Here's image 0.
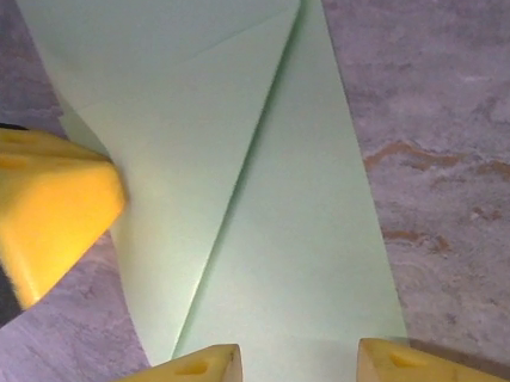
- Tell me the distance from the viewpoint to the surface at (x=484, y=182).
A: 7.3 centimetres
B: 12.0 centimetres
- A
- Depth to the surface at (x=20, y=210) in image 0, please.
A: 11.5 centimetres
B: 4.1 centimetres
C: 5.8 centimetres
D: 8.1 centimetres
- A
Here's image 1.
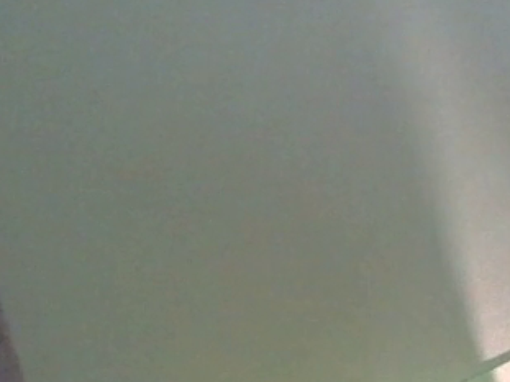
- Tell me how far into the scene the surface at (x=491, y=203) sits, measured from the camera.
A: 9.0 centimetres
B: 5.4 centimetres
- A
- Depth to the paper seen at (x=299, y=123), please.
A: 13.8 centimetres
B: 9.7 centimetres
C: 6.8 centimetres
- C
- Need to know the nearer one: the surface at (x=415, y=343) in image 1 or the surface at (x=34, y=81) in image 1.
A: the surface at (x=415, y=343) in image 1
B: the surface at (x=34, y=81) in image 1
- B
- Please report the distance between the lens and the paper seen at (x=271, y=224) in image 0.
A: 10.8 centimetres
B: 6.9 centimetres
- A
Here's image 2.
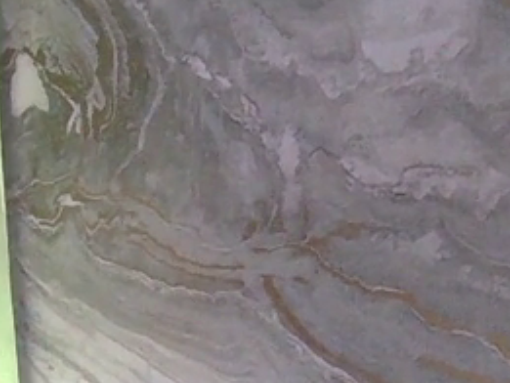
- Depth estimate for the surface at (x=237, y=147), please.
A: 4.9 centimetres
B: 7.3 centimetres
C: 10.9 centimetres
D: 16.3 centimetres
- D
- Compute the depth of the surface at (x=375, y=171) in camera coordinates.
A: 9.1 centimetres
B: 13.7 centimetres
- B
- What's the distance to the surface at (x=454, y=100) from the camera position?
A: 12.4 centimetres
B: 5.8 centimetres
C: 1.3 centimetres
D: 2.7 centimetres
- A
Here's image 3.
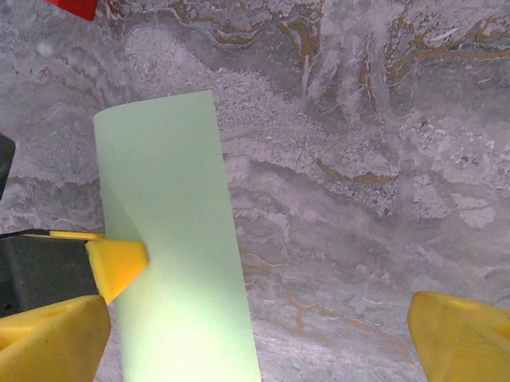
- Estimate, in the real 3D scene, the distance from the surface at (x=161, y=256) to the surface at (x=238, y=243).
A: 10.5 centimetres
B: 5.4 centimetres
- B
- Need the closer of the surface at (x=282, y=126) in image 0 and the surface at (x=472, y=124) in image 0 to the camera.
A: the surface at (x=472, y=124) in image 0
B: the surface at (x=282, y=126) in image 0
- A
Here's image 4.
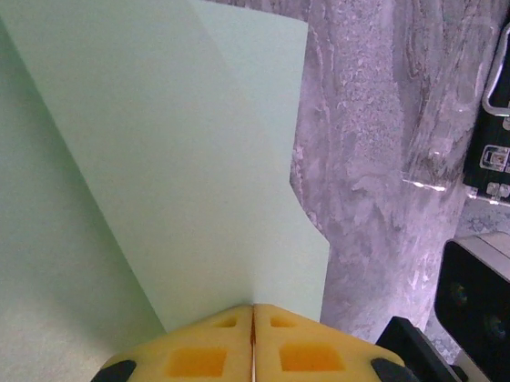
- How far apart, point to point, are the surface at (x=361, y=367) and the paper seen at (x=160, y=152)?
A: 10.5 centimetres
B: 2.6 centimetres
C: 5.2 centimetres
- C
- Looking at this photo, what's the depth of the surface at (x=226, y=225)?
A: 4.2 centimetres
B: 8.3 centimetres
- B
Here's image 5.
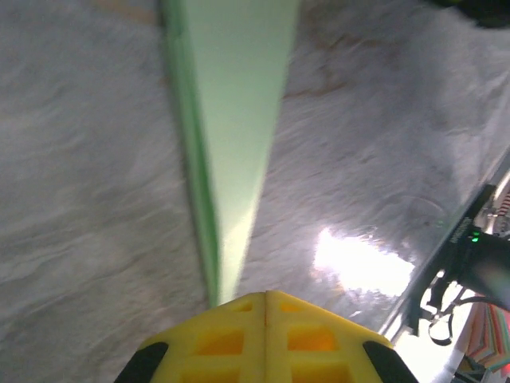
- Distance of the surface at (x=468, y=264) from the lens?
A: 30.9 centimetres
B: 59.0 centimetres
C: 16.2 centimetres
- A
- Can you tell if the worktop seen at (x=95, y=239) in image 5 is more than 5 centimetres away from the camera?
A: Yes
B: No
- A
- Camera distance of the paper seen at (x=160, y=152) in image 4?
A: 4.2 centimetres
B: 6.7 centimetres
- B
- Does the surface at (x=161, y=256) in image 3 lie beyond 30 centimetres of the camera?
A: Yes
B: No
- B
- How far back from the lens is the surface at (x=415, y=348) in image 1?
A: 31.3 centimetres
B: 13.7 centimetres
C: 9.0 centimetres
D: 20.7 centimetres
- C
